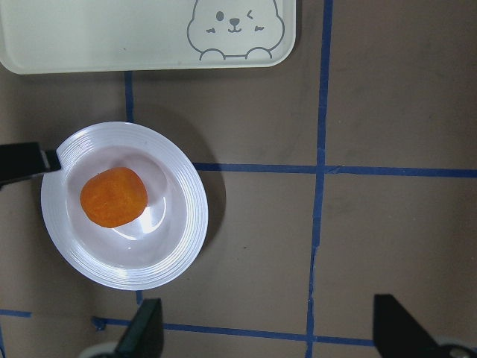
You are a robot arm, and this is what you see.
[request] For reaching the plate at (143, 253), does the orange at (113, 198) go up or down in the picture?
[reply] Down.
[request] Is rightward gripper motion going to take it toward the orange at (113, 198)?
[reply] No.
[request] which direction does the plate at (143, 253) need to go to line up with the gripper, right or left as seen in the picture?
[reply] Right.
